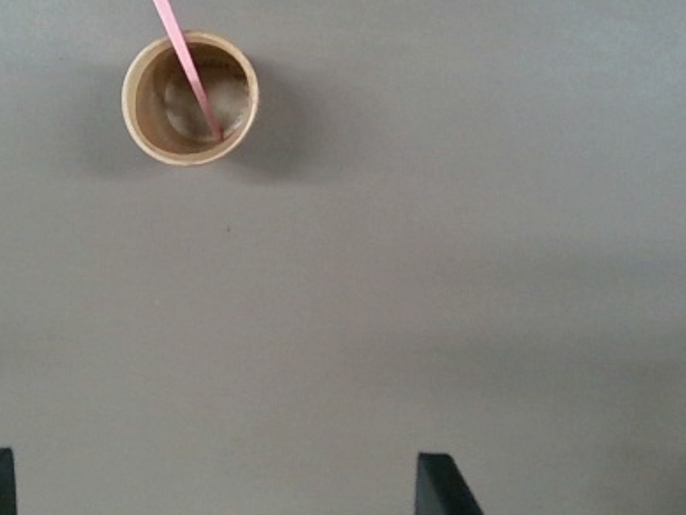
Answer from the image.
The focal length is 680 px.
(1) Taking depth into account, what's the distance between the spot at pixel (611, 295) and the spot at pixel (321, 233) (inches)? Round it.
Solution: Close to 10in.
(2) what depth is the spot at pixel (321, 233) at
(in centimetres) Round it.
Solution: Close to 55cm.
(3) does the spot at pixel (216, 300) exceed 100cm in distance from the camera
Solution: No
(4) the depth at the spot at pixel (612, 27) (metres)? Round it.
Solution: Depth: 0.53m.
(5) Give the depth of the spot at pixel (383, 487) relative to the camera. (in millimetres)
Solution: It's roughly 613mm from the lens.
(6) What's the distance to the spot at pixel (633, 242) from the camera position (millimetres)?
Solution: Roughly 575mm from the viewpoint.
